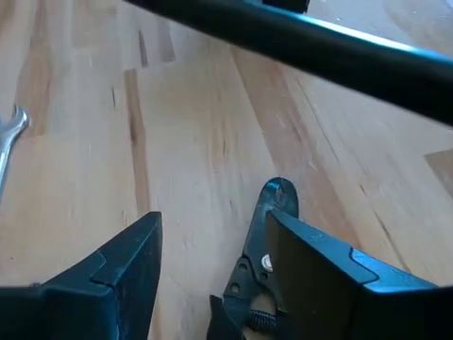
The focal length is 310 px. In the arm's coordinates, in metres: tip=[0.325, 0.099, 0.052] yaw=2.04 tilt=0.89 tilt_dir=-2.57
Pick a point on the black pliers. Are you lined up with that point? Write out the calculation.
Black pliers: pixel (252, 282)
Going straight down, the gripper lands at: (222, 264)
Offset right in the image ≈ 0.014 m
Offset up in the image ≈ -0.010 m
Image right, in the arm's axes = (cos(yaw), sin(yaw)) = (cos(2.04), sin(2.04)) = (-0.452, 0.892)
Image up, in the arm's axes = (-sin(yaw), cos(yaw)) = (-0.892, -0.452)
Move = offset right × image right + offset up × image up = 0.014 × (-0.452, 0.892) + (-0.010) × (-0.892, -0.452) = (0.003, 0.017) m
Target = tip + move = (0.325, 0.099) + (0.003, 0.017) = (0.328, 0.116) m
Length of the move = √(0.003² + 0.017²) = 0.017 m
Lined up (within 0.02 m)? 0.017 < 0.02, so yes
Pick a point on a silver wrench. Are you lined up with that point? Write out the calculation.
Silver wrench: pixel (5, 131)
Going straight down, the gripper lands at: (222, 264)
Offset right in the image ≈ -0.154 m
Offset up in the image ≈ 0.098 m
Image right, in the arm's axes = (cos(yaw), sin(yaw)) = (cos(2.04), sin(2.04)) = (-0.452, 0.892)
Image up, in the arm's axes = (-sin(yaw), cos(yaw)) = (-0.892, -0.452)
Move = offset right × image right + offset up × image up = -0.154 × (-0.452, 0.892) + 0.098 × (-0.892, -0.452) = (-0.018, -0.182) m
Target = tip + move = (0.325, 0.099) + (-0.018, -0.182) = (0.307, -0.083) m
Length of the move = √((-0.018)² + (-0.182)²) = 0.183 m
Lined up (within 0.02 m)? 0.183 ≥ 0.02, so no
